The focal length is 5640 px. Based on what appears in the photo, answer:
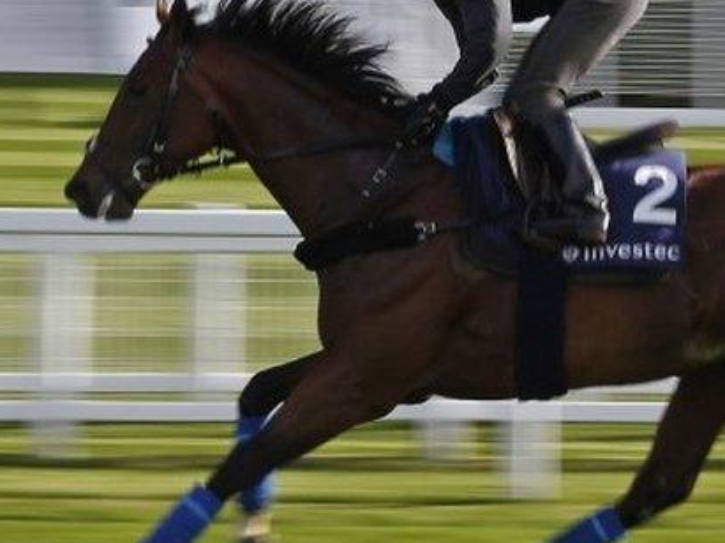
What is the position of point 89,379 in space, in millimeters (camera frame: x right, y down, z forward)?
(-817, 324, 16878)

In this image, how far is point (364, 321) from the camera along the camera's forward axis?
39.8 ft

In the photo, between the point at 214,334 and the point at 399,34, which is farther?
the point at 399,34

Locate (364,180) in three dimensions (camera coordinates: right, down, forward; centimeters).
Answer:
(0, -20, 1247)

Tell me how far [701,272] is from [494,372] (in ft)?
1.64

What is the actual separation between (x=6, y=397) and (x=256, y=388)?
449 cm

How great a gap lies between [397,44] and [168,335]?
60.3ft

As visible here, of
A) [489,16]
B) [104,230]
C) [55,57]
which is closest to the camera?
[489,16]

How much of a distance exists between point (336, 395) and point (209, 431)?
6.51m

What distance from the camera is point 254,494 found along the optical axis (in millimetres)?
13156

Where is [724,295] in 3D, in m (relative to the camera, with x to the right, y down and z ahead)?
(0.79, 0.05, 12.28)

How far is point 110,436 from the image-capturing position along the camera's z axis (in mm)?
18035

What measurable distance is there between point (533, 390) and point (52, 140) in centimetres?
2355

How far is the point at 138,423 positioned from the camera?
57.8ft

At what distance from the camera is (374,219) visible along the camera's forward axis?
1234 centimetres

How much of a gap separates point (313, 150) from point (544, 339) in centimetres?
77

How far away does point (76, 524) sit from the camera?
49.2 ft

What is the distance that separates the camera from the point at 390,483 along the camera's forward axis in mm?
16581

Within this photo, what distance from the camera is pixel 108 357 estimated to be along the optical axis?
17346 mm

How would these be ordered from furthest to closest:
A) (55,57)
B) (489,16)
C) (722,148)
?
(55,57) → (722,148) → (489,16)

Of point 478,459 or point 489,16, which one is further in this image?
point 478,459

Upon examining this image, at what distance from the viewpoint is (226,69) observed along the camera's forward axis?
1272cm

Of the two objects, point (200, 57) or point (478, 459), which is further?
point (478, 459)
